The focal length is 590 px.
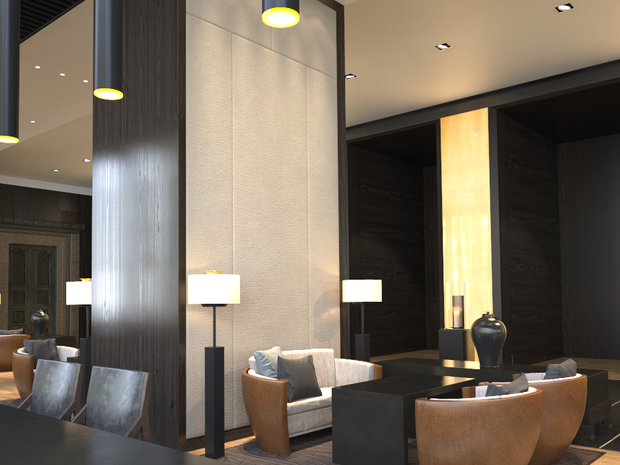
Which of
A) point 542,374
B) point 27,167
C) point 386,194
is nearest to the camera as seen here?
point 542,374

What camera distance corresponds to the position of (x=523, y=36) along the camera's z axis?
7.63 m

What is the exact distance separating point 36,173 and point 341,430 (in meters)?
13.4

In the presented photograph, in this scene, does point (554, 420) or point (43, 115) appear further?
point (43, 115)

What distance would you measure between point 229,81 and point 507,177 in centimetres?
615

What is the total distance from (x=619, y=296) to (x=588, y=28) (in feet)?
17.8

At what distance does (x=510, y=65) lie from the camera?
28.1 feet

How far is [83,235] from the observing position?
16.6 meters

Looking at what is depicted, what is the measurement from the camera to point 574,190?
37.7 feet

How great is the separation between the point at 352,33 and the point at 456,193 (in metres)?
3.56

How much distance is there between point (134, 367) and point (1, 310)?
11.9 m

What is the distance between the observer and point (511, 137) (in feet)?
32.9

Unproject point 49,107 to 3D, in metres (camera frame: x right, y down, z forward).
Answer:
(-4.07, -1.95, 9.34)

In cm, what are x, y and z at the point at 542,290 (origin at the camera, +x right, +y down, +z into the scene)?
(417, 104, 1067)

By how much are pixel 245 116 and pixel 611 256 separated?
28.0 ft

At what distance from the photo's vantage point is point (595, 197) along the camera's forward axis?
11243 millimetres

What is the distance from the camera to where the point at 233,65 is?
5.08 meters

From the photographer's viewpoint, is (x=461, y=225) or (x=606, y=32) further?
(x=461, y=225)

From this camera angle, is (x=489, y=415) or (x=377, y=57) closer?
(x=489, y=415)

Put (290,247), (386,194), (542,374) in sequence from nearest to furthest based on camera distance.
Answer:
(542,374) → (290,247) → (386,194)

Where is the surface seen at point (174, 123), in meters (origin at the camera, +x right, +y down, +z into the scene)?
(-1.04, -0.83, 4.58)

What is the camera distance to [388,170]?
12.6m

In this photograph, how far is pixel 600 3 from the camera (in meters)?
6.84
